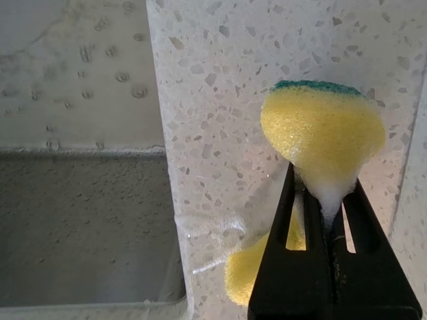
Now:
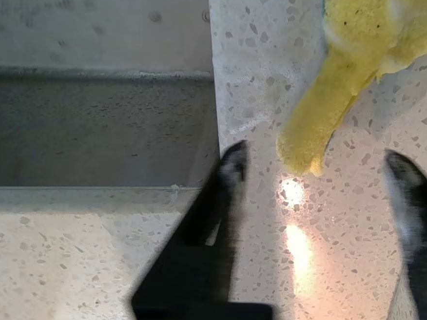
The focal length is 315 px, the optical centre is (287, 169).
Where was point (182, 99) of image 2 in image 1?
[163, 182]
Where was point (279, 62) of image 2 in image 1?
[232, 220]
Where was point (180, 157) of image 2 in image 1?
[155, 261]
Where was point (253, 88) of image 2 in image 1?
[211, 239]
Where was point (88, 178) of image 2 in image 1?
[67, 293]
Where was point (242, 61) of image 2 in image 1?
[200, 220]
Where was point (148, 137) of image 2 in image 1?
[127, 235]
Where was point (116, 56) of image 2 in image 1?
[101, 138]
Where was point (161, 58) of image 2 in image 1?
[144, 138]
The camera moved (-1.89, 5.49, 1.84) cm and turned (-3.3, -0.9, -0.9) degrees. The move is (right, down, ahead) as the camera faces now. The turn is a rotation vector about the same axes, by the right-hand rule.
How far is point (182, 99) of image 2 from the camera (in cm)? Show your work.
Same point in image 1: (163, 182)
Lens distortion: small
Corrected for the turn = (163, 182) rotated by (3.3, 0.9, 0.9) degrees = (169, 162)
Shift in y = 162 − 99 = 63 px
Pixels from centre = 162 − 169 = -7 px
Depth = (focal length × move down − pixels from centre × move ahead) ÷ shift = (315 × 5.49 − (-7) × 1.84) ÷ 63 = (1729.35 − (-12.88)) ÷ 63 = 1742.23 ÷ 63 = 27.7 cm
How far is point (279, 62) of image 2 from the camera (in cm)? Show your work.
Same point in image 1: (232, 220)
Lens distortion: small
Corrected for the turn = (232, 220) rotated by (3.3, 0.9, 0.9) degrees = (237, 201)
Shift in y = 201 − 62 = 139 px
Pixels from centre = 201 − 169 = 32 px
Depth = (focal length × move down − pixels from centre × move ahead) ÷ shift = (315 × 5.49 − 32 × 1.84) ÷ 139 = (1729.35 − 58.88) ÷ 139 = 1670.47 ÷ 139 = 12.0 cm
